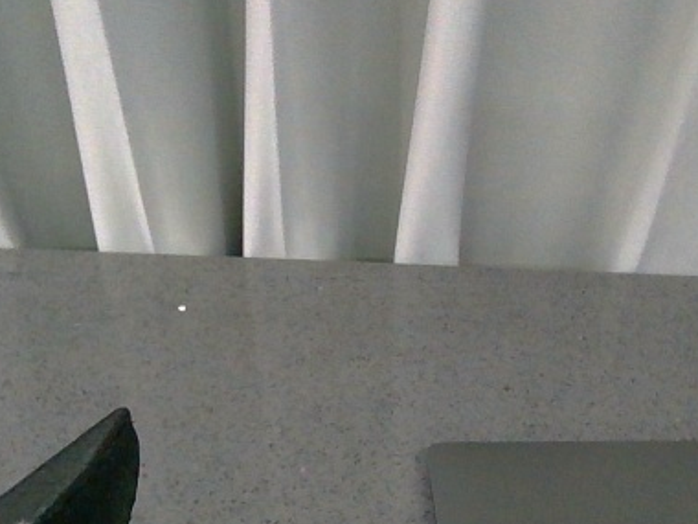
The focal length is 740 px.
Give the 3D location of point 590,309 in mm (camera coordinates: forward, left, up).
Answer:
(596, -198, -39)

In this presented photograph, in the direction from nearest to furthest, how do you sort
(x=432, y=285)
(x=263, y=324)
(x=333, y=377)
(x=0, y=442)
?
(x=0, y=442)
(x=333, y=377)
(x=263, y=324)
(x=432, y=285)

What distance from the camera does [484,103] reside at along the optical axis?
0.590m

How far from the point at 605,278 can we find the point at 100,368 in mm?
424

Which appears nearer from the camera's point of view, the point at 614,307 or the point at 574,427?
the point at 574,427

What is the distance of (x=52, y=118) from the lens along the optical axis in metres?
0.616

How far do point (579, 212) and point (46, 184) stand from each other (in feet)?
1.554

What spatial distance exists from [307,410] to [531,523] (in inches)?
6.32

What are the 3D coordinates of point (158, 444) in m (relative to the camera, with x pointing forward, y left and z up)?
(0.452, 0.117, -0.112)

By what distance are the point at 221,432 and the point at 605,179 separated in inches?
15.48

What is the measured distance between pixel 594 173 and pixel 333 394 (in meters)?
0.311

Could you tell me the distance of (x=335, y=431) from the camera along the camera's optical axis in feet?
1.530

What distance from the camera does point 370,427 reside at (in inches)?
18.45

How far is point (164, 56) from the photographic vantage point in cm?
55.4

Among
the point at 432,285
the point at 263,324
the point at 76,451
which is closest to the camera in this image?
the point at 76,451

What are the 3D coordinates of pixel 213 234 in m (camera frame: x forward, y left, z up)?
(0.653, 0.119, 0.024)

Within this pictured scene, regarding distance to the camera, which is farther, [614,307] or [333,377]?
[614,307]

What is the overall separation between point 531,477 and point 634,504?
58mm

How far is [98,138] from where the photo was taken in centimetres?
58.5

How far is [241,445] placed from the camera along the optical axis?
453 mm

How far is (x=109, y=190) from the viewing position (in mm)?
615

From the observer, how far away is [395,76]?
1.955ft

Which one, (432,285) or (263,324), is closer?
(263,324)
